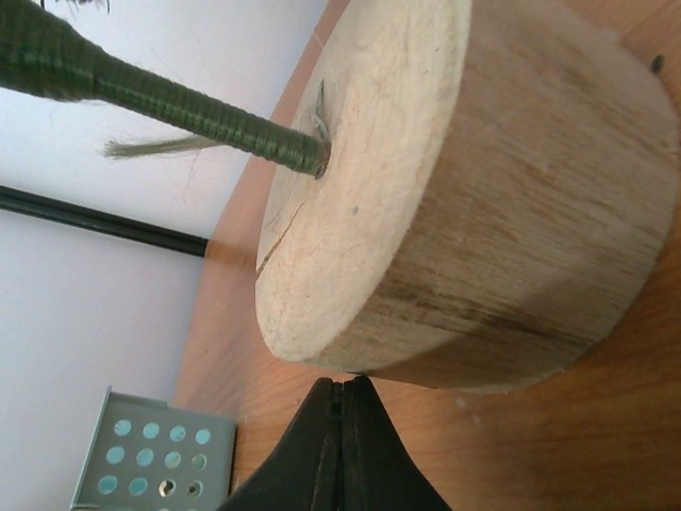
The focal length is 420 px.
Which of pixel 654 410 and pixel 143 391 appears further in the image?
pixel 143 391

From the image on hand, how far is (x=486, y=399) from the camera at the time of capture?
97 mm

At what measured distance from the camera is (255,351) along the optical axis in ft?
0.937

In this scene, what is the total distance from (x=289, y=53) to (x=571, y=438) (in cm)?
45.2

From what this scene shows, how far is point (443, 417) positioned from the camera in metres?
0.108

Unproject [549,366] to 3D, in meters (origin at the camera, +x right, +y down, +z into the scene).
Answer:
(0.041, 0.022, 0.081)

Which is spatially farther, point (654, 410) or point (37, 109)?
point (37, 109)

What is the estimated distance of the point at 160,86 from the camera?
7.7cm

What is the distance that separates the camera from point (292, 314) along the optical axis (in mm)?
87

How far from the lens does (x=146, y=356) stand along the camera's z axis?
0.693m

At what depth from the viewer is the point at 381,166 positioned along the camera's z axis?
6.4 centimetres

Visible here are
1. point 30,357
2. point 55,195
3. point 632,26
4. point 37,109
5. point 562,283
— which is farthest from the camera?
point 55,195

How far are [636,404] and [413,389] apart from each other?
6.3 cm

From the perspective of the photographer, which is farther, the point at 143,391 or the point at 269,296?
the point at 143,391

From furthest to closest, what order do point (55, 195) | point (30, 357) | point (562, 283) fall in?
point (55, 195)
point (30, 357)
point (562, 283)

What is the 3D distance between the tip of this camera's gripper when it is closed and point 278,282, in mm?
31

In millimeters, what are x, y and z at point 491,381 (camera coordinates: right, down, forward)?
(31, 26, 86)

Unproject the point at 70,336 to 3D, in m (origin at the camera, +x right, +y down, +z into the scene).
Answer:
(-0.428, 0.133, 0.655)

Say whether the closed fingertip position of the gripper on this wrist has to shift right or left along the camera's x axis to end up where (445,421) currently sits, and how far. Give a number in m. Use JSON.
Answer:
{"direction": "right", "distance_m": 0.026}

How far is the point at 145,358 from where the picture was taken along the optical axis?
0.691 meters

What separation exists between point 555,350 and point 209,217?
0.708 metres

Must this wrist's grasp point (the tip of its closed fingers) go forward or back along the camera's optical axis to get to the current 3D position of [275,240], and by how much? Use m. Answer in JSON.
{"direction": "forward", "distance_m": 0.022}

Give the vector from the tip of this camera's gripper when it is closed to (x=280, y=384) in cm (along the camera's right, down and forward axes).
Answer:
(-3.4, 3.8, 12.9)

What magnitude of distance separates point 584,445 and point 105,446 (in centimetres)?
23.7

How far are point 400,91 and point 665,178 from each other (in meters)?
0.047

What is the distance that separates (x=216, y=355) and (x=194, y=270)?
42.1 cm

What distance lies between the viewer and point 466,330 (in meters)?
0.067
